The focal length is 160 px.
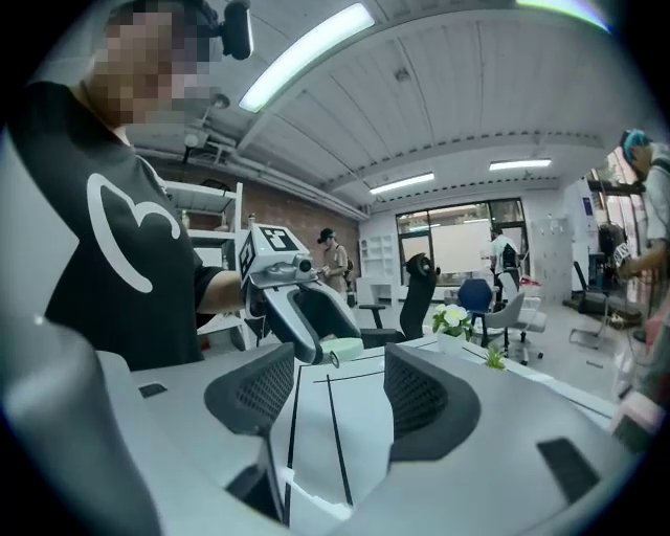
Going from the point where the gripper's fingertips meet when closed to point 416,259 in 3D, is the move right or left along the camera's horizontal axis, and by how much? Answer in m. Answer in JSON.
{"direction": "right", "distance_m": 0.589}

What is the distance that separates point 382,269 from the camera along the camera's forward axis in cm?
430.7

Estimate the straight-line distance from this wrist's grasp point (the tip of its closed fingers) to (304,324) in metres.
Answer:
0.05

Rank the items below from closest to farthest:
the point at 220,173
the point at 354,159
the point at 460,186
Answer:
the point at 220,173 < the point at 354,159 < the point at 460,186

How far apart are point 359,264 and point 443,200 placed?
2934mm

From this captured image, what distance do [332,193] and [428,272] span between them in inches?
125.15

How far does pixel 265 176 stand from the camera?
205.0 cm

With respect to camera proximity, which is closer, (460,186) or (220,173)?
(220,173)

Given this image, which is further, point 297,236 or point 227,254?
point 297,236

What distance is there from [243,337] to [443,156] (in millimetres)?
3678

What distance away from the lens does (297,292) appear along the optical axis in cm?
19.4

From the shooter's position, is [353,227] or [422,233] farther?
[353,227]

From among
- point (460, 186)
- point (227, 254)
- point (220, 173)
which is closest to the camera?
point (227, 254)

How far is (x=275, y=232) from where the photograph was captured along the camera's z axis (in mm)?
222

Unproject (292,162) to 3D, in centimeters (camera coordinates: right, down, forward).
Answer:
(-74.3, -182.1, 240.2)

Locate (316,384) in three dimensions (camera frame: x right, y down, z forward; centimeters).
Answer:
(-4.5, 28.1, 32.9)

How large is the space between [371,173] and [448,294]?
300.0cm

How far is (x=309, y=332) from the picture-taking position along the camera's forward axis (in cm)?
14.3

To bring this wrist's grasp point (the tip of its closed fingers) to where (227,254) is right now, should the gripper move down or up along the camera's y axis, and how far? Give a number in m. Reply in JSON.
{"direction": "up", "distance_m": 0.195}

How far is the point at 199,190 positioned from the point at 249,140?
97.7cm

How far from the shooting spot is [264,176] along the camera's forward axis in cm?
203.5

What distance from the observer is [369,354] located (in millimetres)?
457

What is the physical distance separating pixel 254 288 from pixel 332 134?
2531 mm

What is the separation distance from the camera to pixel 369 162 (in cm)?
253.6

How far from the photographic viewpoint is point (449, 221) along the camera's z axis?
3.47m

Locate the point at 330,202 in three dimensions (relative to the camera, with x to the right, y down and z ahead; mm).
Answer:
(-114, -1423, 3302)

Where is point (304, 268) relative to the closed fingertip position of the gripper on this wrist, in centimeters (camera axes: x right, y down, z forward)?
(-3.7, -5.2, 11.1)
